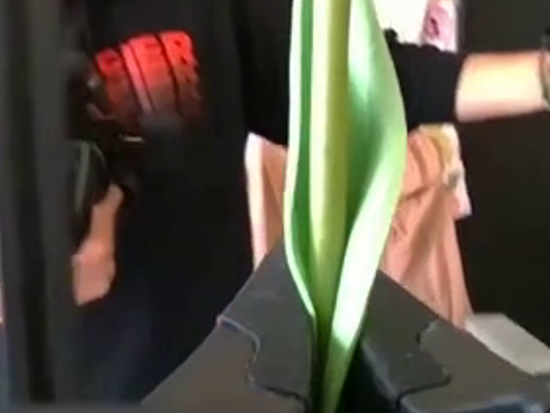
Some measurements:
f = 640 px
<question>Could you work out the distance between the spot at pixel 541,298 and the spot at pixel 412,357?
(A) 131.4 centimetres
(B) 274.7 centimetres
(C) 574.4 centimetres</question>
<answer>B</answer>
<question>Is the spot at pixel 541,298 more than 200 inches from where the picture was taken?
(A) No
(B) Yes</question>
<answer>A</answer>
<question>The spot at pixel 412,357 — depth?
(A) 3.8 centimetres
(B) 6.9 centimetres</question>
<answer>B</answer>
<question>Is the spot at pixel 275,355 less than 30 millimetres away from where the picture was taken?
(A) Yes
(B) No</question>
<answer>B</answer>
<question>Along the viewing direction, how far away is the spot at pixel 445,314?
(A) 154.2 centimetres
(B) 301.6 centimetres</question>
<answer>A</answer>
